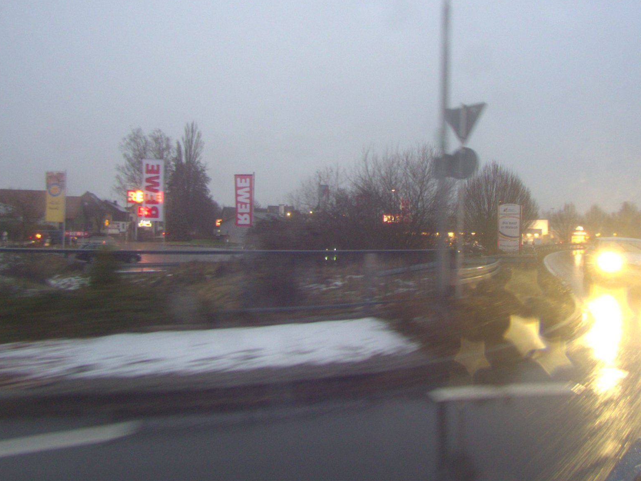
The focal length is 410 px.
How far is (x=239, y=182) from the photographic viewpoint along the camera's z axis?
32267mm

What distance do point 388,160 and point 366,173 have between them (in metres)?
1.52

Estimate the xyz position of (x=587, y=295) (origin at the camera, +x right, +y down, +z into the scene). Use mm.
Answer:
(6928, 1358, 10656)

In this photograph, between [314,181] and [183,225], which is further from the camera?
[183,225]

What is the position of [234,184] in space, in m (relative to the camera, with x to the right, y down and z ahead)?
(-6.74, -4.22, 32.19)

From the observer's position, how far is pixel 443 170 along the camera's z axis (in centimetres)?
612

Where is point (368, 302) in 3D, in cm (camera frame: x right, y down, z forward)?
(113, 140, 973)

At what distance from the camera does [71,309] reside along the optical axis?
5.72 meters

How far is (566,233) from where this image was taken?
6172cm

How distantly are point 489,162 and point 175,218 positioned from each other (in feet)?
183

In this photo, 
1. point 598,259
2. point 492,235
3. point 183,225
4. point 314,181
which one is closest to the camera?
point 598,259

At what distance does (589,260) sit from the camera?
15.7 meters

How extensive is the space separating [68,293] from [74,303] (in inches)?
11.0

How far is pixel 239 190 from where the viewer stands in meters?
32.3

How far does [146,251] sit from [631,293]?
45.1 ft

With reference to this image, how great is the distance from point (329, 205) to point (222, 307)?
25.7ft

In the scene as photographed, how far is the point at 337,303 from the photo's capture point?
10603 millimetres

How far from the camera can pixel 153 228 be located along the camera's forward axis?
53100mm

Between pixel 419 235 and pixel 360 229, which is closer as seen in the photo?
pixel 419 235

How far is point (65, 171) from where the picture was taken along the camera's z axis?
34.0 metres

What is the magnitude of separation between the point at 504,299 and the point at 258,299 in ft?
18.2

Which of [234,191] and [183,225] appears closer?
[234,191]

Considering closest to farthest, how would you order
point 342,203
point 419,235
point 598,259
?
1. point 598,259
2. point 419,235
3. point 342,203
